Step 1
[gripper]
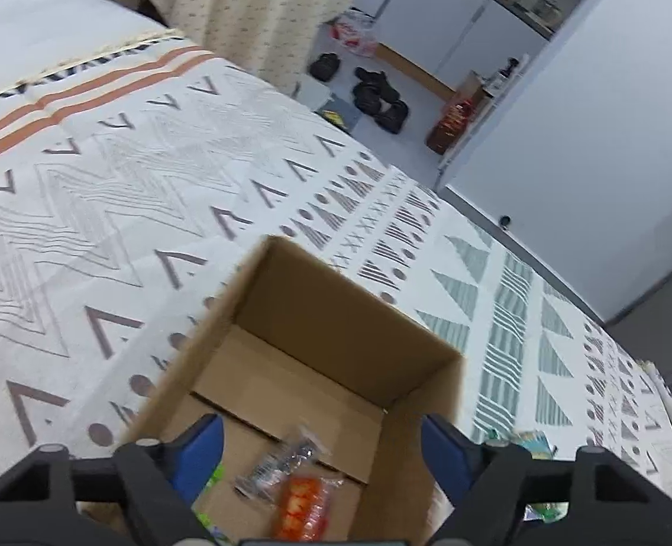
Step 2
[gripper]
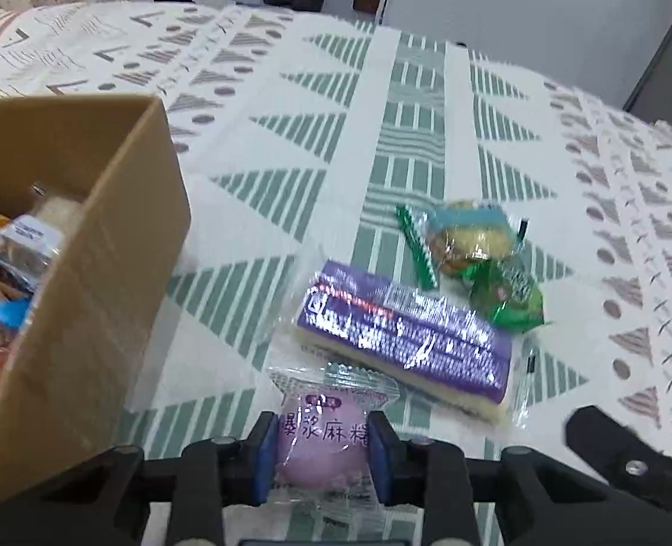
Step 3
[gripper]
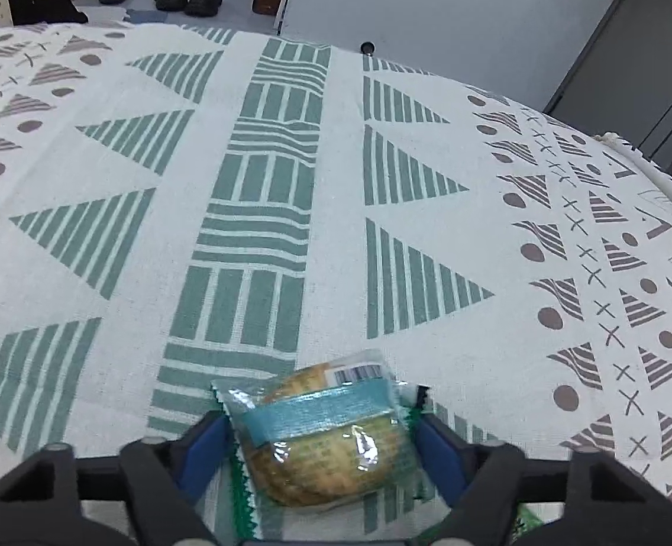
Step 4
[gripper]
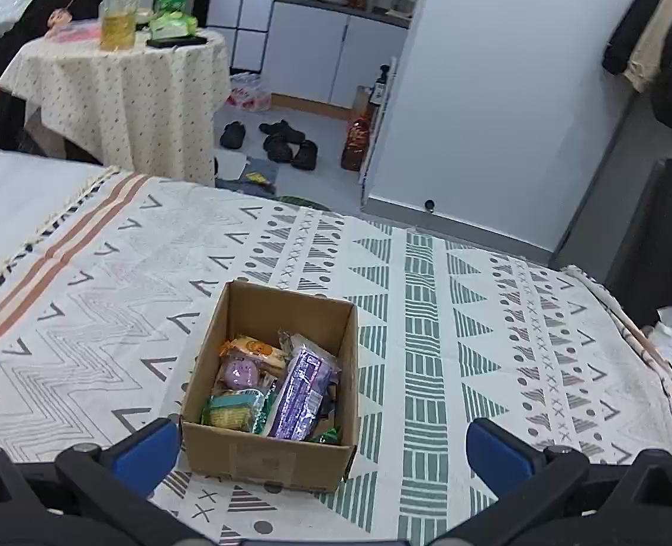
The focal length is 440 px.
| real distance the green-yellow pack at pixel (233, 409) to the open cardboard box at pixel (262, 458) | 57 millimetres |
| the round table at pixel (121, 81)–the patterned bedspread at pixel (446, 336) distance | 822 millimetres |
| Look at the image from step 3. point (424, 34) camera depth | 1174 millimetres |
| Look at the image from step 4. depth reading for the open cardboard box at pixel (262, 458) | 347 millimetres |
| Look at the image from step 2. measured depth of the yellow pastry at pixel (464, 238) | 246 millimetres |
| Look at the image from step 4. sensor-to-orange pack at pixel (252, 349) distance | 491 millimetres |
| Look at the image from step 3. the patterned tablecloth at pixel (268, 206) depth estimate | 218 millimetres |
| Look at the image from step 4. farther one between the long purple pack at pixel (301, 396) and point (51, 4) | point (51, 4) |
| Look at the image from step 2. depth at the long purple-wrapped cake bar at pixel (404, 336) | 193 millimetres |
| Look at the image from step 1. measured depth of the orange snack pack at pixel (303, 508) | 230 millimetres |
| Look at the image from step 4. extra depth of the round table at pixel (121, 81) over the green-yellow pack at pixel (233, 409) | 420 millimetres |
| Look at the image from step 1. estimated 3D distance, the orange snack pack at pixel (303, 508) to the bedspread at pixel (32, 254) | 270 millimetres |
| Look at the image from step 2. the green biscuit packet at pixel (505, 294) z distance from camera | 220 millimetres |
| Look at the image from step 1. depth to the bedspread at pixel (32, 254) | 281 millimetres |
